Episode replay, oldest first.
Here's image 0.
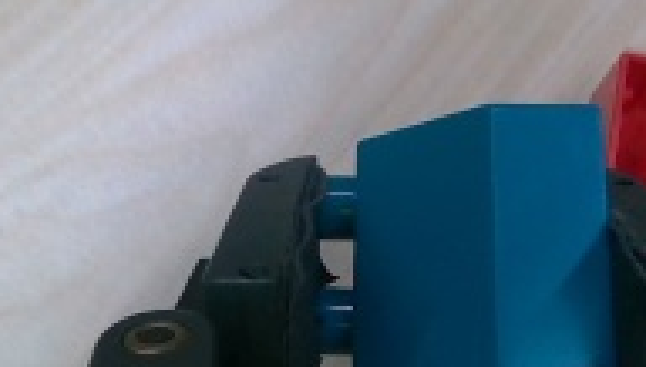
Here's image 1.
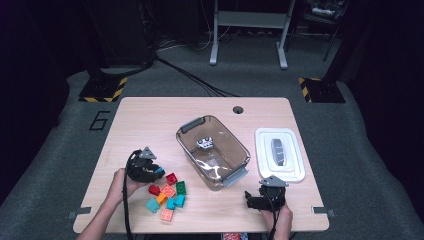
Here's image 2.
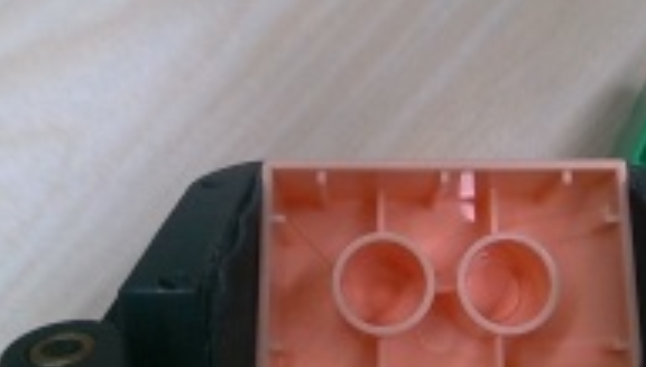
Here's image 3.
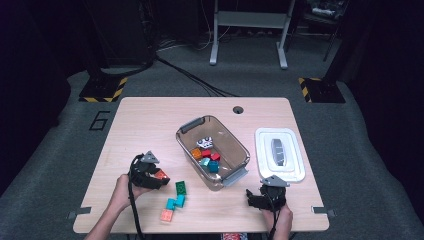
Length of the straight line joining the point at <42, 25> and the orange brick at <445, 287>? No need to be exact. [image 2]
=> About 4 in.
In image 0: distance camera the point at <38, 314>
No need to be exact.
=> About 5 in.
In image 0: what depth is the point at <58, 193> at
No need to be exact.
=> About 6 in.
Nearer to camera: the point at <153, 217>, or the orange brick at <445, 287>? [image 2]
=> The orange brick at <445, 287>.
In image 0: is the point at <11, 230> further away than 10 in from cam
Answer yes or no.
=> No.
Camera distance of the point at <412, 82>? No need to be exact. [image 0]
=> About 6 in.
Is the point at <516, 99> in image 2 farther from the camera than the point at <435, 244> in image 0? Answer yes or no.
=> Yes.
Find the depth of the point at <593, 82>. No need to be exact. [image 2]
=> About 6 in.
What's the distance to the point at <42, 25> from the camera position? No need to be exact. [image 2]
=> About 6 in.
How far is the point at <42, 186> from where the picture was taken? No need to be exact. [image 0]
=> About 6 in.
